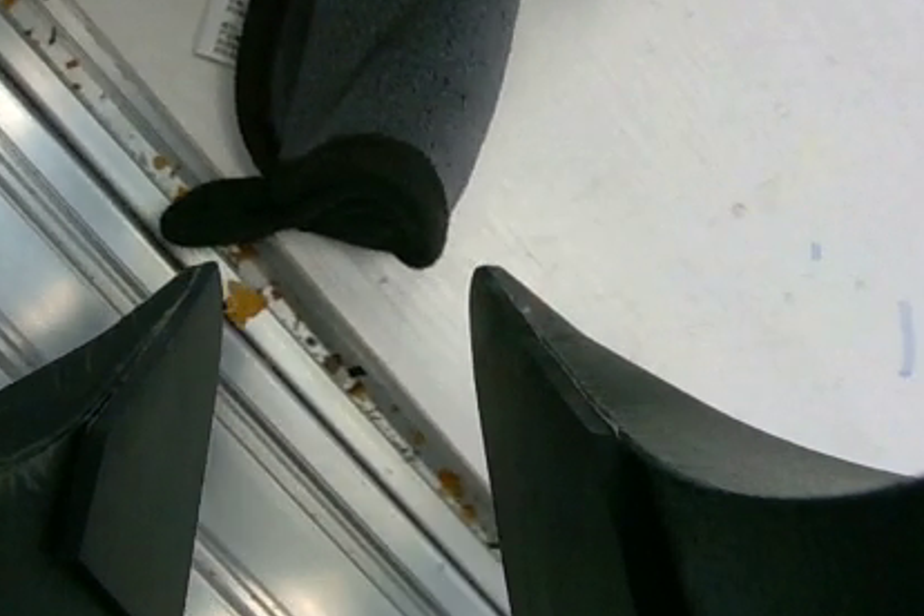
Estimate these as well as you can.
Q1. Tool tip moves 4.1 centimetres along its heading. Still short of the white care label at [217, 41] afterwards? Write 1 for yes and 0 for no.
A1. 1

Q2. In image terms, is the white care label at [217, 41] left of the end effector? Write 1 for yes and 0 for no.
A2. 1

